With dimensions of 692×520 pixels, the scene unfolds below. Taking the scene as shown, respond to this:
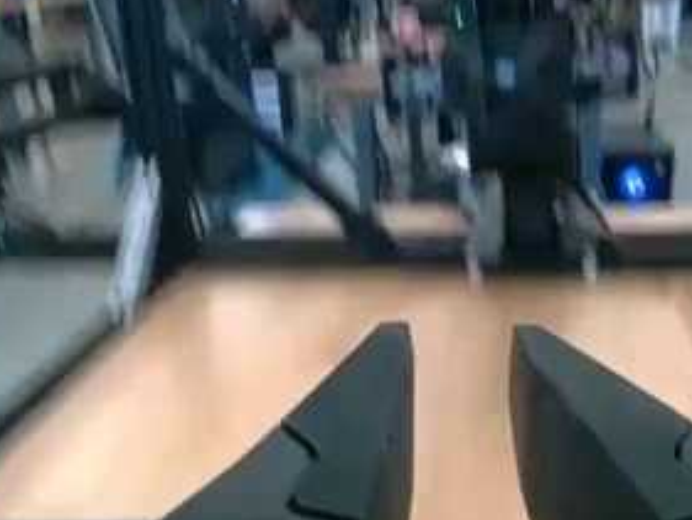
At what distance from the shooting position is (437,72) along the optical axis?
59.2cm

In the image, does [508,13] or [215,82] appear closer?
[508,13]

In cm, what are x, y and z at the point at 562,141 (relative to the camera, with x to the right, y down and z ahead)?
(19.6, -10.7, 70.8)

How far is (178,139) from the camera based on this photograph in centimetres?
78.7

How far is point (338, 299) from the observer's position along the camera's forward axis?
73.8 cm

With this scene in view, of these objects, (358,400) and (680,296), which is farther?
(680,296)

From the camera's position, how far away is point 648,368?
57.2 cm

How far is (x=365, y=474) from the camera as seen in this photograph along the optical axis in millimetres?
66

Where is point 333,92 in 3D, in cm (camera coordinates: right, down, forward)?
(-2.8, -43.5, 206.6)

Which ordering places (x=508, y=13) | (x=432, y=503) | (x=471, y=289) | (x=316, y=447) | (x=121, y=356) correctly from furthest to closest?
(x=471, y=289) > (x=121, y=356) > (x=508, y=13) > (x=432, y=503) > (x=316, y=447)

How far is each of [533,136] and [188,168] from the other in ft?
1.106

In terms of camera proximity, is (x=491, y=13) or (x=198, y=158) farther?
(x=198, y=158)

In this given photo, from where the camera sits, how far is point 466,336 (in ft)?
2.123

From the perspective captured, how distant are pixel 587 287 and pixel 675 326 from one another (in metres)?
0.103

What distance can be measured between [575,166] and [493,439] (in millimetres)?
315

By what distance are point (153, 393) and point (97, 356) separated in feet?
0.302

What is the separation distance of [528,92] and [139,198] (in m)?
0.398

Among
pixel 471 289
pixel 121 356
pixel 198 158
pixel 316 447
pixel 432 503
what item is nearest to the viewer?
pixel 316 447

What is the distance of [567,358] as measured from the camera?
9.2 cm

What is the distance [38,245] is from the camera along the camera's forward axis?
35.32 inches

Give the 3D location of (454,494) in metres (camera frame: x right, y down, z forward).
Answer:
(0.063, 0.134, 0.463)

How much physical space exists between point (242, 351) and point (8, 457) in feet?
0.607

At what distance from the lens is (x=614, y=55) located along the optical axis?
550 mm
